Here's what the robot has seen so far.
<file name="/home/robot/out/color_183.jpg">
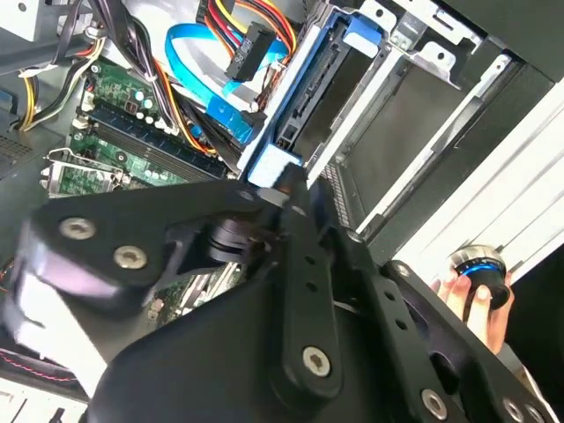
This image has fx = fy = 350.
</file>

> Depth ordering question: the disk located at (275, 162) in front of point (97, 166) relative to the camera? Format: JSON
{"result": true}
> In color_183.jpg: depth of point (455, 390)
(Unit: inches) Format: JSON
{"result_in": 3.6}
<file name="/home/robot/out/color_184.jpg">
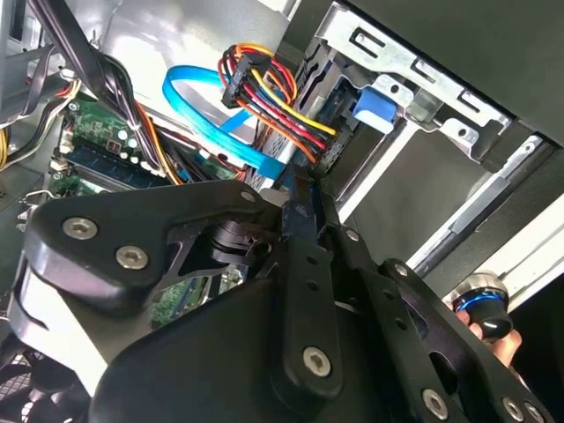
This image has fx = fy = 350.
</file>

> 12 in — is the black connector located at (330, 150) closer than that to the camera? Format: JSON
{"result": true}
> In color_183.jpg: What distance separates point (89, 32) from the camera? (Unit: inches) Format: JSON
{"result_in": 10.3}
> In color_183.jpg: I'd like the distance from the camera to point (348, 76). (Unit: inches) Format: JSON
{"result_in": 6.9}
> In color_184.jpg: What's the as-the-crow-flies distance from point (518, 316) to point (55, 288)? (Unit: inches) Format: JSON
{"result_in": 21.5}
